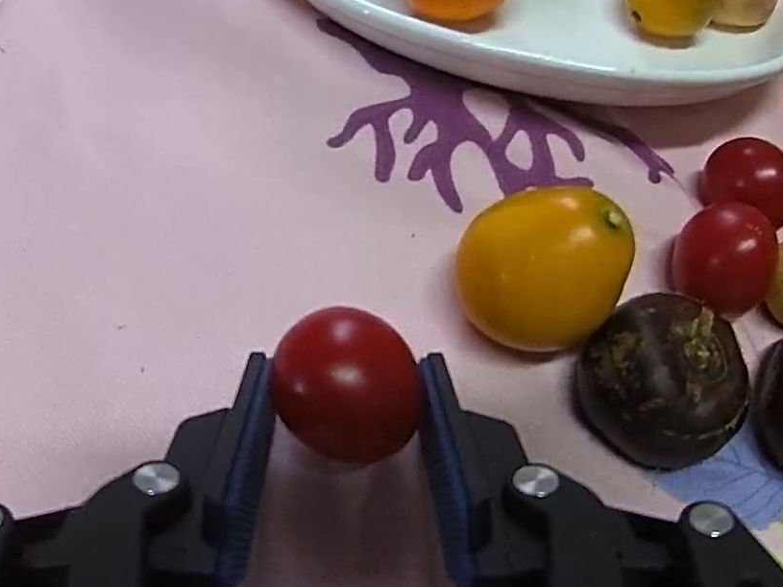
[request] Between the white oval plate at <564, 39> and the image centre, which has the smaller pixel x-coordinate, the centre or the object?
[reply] the centre
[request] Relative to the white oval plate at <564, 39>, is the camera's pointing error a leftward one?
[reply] yes
